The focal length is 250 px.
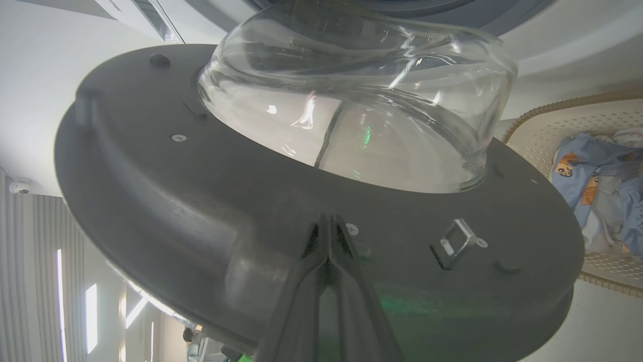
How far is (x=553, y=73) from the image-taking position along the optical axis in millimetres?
306

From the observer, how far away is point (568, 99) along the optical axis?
0.337m

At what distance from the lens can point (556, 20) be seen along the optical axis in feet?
0.766

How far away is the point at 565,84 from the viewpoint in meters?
0.315

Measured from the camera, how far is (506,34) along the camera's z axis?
269 mm

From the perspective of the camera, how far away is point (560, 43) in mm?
258

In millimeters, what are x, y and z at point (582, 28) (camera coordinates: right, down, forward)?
(261, -171, 228)

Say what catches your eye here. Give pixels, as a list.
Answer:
- glass bowl (352, 100)

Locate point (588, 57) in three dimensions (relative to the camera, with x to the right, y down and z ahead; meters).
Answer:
(0.301, -0.161, 0.258)

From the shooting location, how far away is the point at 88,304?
1.974 m

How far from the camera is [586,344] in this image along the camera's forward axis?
393mm
